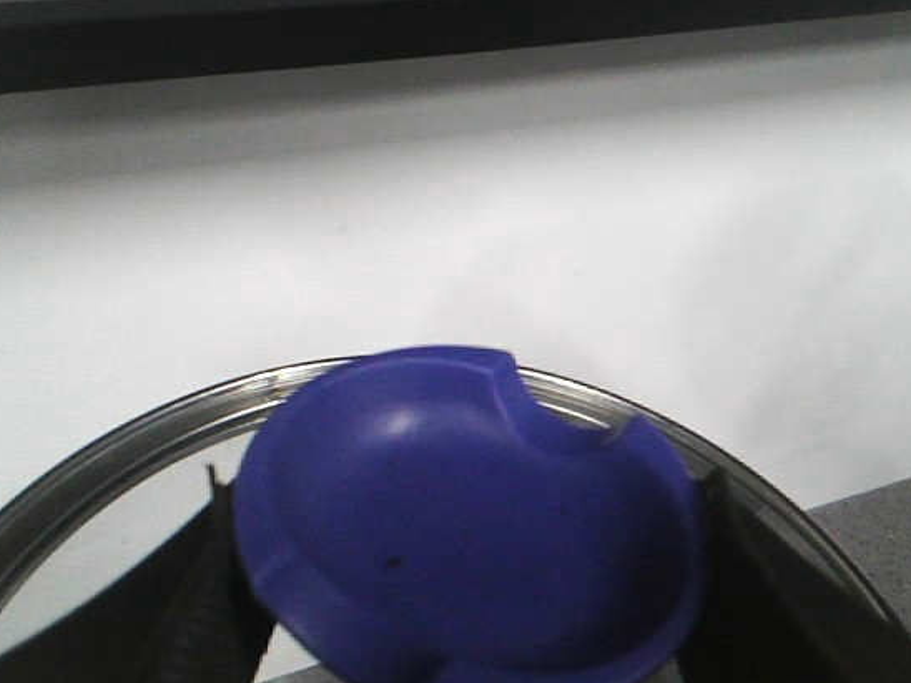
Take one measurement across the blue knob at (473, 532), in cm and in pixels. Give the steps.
True span ≈ 5.5 cm
Endpoints: (238, 532), (702, 532)
Span in pixels = 702 - 238 = 464 px
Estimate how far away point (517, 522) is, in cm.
11.4
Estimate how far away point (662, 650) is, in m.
0.09
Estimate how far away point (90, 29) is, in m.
0.20
